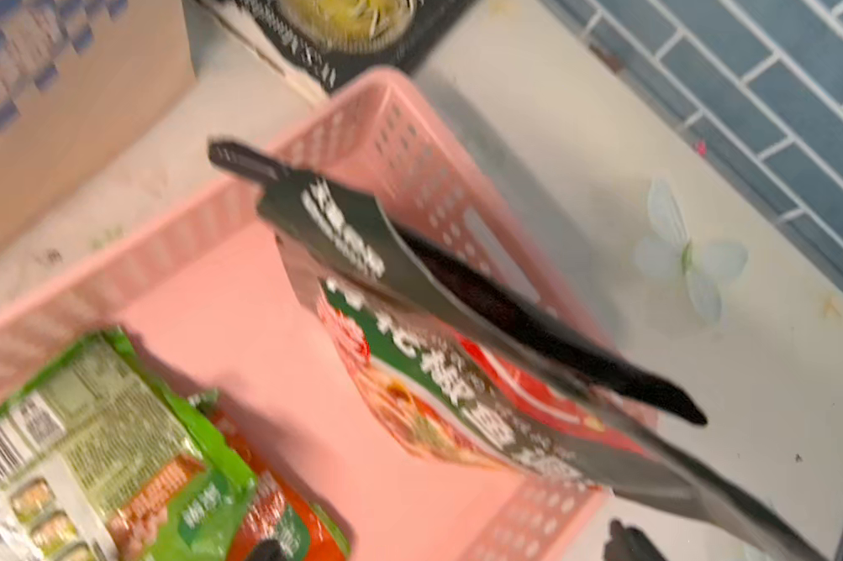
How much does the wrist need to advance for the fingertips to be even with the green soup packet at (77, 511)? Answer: approx. 0.132 m
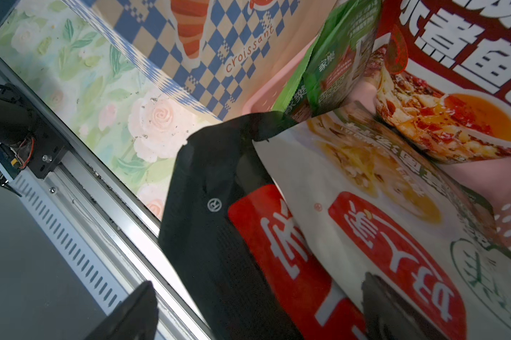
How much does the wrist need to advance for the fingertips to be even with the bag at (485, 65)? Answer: approx. 0.113 m
